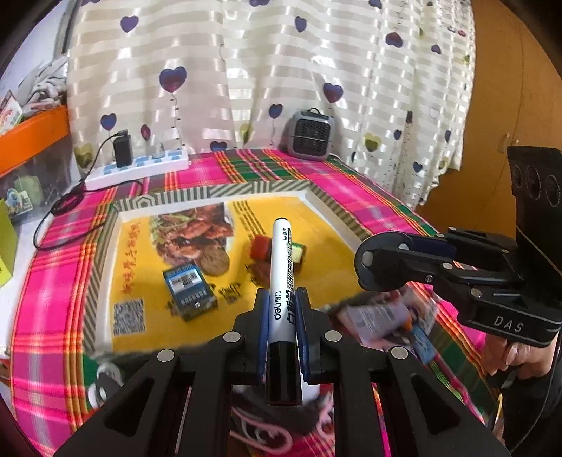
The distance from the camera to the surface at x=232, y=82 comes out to 414 millimeters.
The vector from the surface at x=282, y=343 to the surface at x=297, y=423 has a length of 77 millimeters.
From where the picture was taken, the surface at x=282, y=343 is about 94 millimeters away.
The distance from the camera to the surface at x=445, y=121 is 620 millimeters.
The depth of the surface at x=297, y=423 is 107 millimeters.
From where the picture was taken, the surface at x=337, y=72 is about 469 millimeters away.
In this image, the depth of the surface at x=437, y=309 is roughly 202 millimeters.
